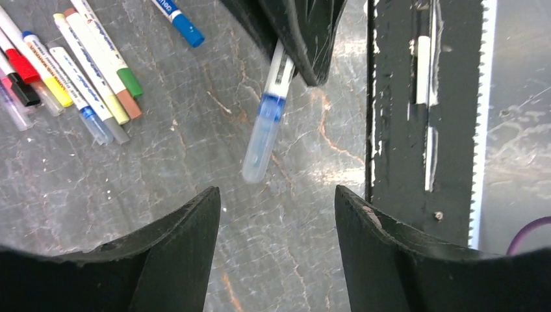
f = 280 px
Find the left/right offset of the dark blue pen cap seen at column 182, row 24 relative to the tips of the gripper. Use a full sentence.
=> The left-right offset of the dark blue pen cap seen at column 182, row 24 with respect to the end effector is 3.7 inches to the left.
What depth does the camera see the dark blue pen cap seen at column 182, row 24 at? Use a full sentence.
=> From the lens, the dark blue pen cap seen at column 182, row 24 is about 11.0 inches away.
